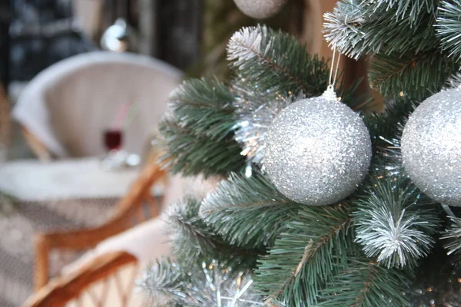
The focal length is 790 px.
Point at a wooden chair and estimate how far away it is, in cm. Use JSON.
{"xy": [93, 102], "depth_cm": 296.4}
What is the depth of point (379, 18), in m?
0.808
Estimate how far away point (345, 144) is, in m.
0.791
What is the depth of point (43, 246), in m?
1.564
